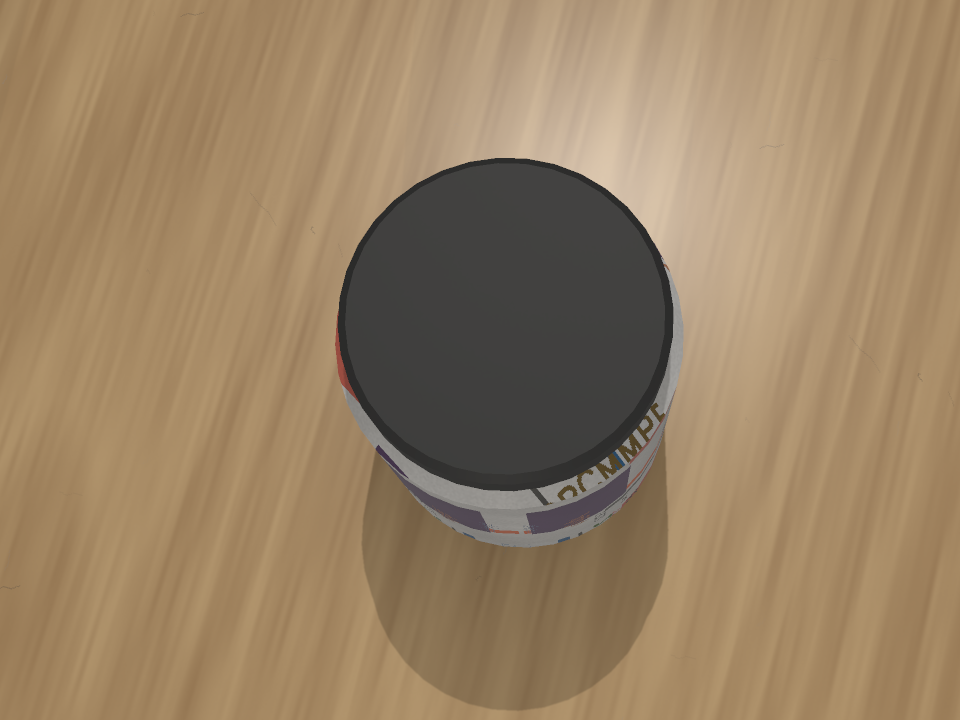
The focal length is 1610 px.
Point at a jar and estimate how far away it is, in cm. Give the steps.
Position in the image: (511, 349)
Opposite edges: (380, 455), (651, 239)
Size in pixels = √((651 − 380)² + (455 − 239)²) = 347 px
True size ≈ 8.0 cm
Distance from the camera = focal length × true size ÷ size in pixels = 1610 × 8.0 ÷ 347 = 37.1 cm
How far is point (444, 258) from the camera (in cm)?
36.5
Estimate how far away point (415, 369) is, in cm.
36.0
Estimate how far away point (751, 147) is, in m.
0.488
